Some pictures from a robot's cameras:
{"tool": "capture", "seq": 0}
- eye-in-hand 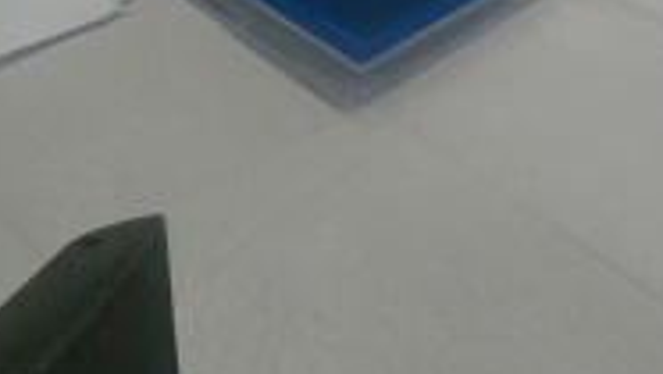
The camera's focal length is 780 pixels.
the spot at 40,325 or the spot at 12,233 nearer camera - the spot at 40,325
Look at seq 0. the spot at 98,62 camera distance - 0.223 meters
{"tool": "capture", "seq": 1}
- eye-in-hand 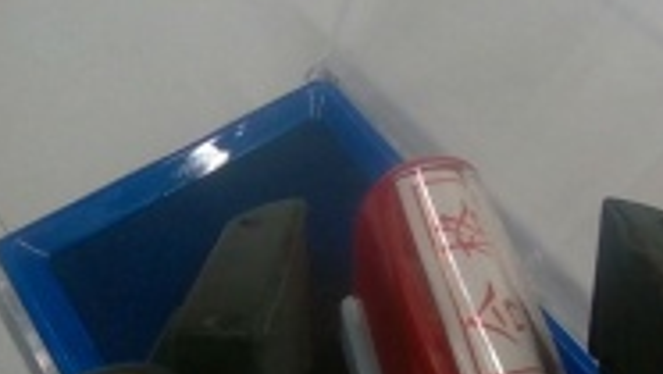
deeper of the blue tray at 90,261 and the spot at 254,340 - the blue tray at 90,261
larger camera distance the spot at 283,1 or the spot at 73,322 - the spot at 283,1
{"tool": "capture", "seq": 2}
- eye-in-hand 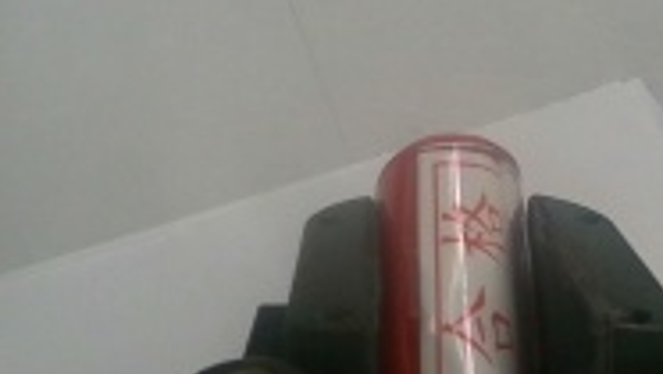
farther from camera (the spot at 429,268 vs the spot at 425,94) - the spot at 425,94
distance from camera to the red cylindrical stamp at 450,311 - 0.087 meters
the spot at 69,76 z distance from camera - 0.182 meters
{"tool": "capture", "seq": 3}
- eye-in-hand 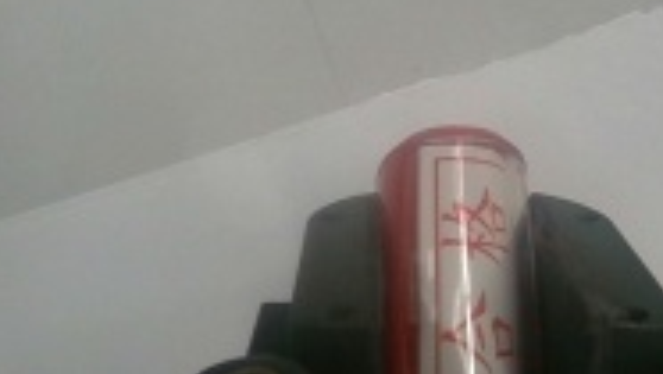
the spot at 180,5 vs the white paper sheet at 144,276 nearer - the white paper sheet at 144,276
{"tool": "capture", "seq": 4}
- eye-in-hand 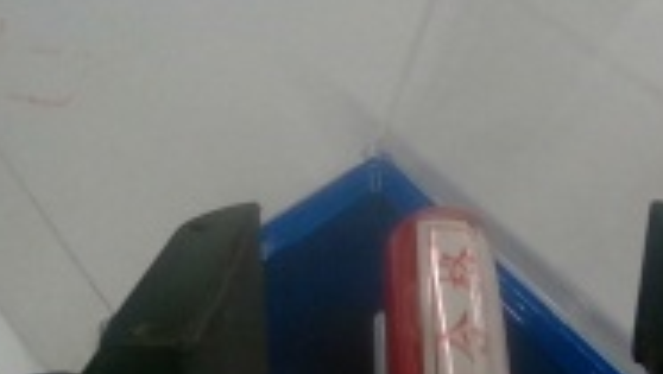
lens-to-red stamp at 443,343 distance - 0.132 meters
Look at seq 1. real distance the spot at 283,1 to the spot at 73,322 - 0.116 meters
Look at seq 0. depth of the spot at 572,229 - 0.182 meters
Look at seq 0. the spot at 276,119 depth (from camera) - 0.207 meters
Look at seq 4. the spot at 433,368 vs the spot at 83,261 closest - the spot at 433,368
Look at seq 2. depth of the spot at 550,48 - 0.178 meters
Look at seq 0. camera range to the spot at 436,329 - 0.163 meters
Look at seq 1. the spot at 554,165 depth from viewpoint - 0.190 meters
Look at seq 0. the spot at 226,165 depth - 0.195 meters
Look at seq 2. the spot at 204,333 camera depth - 0.149 meters
